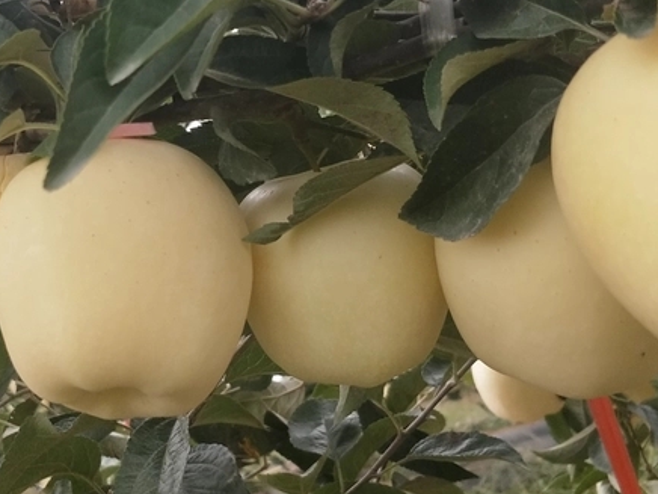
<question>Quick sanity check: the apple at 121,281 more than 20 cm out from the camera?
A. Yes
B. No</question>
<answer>A.</answer>
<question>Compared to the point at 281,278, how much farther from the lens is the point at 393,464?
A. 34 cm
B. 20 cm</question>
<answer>A.</answer>
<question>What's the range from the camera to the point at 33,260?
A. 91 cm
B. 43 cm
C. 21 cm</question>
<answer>B.</answer>
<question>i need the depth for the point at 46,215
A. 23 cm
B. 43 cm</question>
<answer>B.</answer>
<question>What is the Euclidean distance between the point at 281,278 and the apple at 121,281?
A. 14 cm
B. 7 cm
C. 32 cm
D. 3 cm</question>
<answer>B.</answer>
